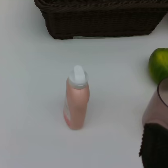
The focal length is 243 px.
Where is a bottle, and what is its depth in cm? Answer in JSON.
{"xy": [77, 103], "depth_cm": 34.5}
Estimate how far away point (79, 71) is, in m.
0.337
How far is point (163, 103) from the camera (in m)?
0.329
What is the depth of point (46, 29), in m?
0.558
